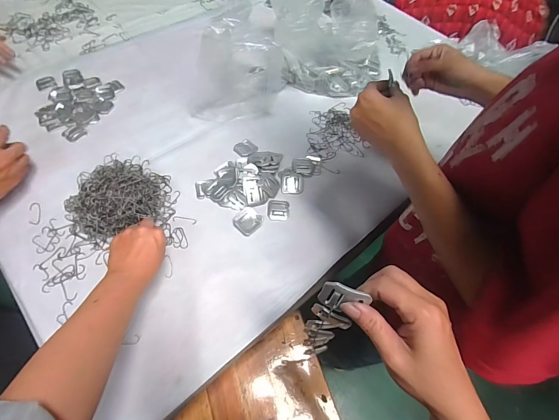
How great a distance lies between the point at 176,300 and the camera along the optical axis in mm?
496

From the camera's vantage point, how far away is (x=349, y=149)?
2.267 feet

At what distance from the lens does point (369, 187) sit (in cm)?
64.3

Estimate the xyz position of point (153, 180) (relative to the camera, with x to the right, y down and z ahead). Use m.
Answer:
(-0.238, -0.055, 0.596)

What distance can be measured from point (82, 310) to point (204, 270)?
20.1cm

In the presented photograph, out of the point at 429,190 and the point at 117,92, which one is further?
the point at 117,92

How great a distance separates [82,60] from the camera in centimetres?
78.4

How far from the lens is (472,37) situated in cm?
86.4

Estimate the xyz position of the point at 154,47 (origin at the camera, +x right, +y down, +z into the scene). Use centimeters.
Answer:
(-32.7, -42.5, 82.5)

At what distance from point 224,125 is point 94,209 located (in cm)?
31.7

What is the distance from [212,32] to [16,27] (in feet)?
2.215

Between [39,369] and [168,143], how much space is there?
1.534ft

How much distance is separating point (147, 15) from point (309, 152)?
0.671 meters

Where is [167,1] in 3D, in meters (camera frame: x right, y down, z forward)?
(-0.345, -0.642, 0.973)

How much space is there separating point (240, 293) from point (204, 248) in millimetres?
101

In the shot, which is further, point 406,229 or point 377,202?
point 377,202

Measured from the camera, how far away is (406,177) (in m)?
0.364

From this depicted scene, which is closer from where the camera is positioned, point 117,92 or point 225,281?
point 225,281

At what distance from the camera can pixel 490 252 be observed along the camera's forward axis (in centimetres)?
29.3

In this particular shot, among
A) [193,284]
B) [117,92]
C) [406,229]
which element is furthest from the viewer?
[117,92]

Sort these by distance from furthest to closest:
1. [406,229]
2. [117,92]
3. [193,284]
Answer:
[117,92]
[193,284]
[406,229]

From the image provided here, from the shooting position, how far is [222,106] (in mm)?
721

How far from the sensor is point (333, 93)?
0.773m
